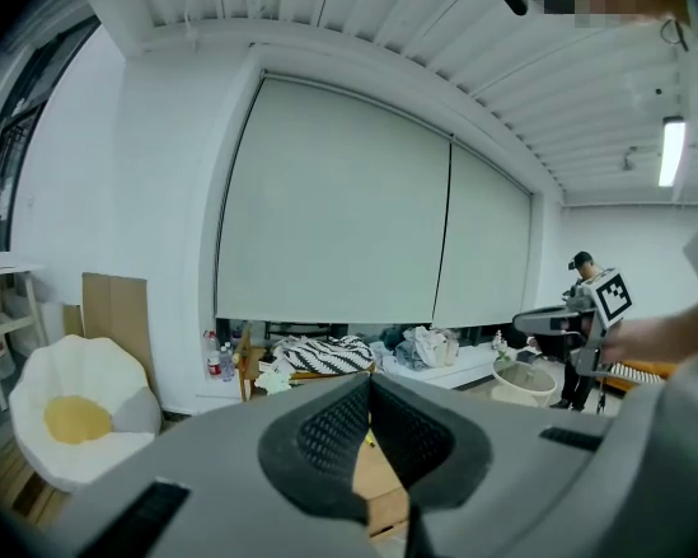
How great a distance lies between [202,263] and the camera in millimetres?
979

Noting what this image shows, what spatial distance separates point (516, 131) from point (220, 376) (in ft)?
11.78

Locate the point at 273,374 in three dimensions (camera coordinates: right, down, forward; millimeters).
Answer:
(-306, 379, 705)

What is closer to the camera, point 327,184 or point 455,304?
point 327,184

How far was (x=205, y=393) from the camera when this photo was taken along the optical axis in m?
0.99

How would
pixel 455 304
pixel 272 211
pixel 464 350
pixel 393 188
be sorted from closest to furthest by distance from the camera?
pixel 272 211 < pixel 393 188 < pixel 455 304 < pixel 464 350

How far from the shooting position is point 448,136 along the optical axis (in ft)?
4.83

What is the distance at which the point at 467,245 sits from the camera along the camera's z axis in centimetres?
169.8

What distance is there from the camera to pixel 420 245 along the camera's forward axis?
5.043ft

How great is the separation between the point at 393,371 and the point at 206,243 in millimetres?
1536

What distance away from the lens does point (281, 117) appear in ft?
3.69

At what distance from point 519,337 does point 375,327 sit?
195.0 cm

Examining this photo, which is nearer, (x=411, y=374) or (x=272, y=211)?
(x=272, y=211)

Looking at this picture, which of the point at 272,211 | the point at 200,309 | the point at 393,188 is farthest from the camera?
the point at 393,188

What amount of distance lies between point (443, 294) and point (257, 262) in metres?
1.57

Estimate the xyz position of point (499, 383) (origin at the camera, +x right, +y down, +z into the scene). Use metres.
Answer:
(1.814, 1.294, 1.761)

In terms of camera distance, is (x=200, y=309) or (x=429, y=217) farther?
(x=429, y=217)

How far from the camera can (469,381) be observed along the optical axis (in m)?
1.68

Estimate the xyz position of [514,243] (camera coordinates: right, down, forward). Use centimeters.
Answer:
(214.3, -48.4, 196.6)

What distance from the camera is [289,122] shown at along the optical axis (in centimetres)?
114.4

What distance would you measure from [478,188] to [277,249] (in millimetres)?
2061

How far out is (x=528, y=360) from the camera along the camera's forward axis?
189.6cm

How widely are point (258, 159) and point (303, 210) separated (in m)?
0.47
